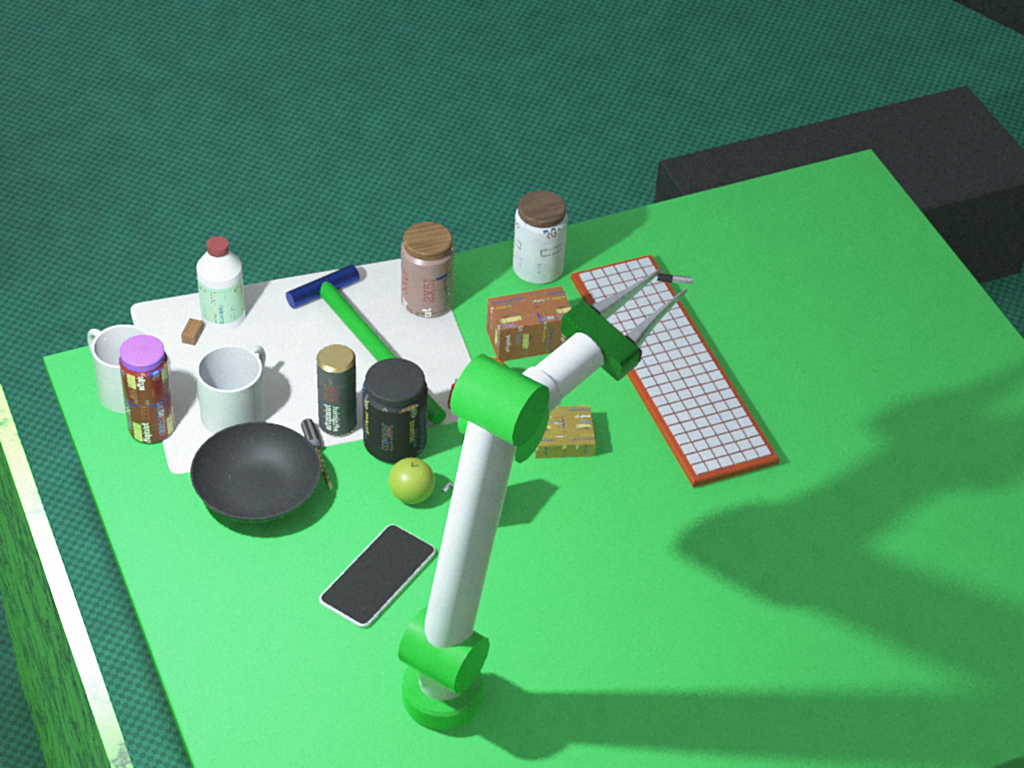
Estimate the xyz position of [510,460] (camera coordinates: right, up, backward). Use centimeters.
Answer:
(-0.2, -8.6, -240.6)

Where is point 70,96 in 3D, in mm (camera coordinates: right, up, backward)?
(-932, 607, -4530)

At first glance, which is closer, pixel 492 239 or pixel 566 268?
pixel 566 268

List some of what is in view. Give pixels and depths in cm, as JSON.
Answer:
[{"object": "mug", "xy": [230, 386], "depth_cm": 297.8}, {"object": "box", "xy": [568, 434], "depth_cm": 292.7}]

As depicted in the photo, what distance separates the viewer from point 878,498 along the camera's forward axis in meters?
2.905

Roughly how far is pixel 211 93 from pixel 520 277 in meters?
1.602

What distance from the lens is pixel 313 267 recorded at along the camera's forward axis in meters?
4.198

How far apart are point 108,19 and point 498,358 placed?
2.033 metres

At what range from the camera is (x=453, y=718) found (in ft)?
8.526

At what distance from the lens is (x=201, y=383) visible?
2.875 m

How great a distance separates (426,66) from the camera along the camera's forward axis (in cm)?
465.0

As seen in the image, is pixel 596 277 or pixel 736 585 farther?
pixel 596 277

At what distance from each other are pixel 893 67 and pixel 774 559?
2164mm

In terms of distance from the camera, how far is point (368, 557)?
9.145 feet

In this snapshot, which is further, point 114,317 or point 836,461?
point 114,317

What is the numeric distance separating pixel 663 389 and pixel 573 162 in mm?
1519

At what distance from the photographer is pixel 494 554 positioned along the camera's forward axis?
2.810m

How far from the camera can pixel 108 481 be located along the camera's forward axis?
286.9cm
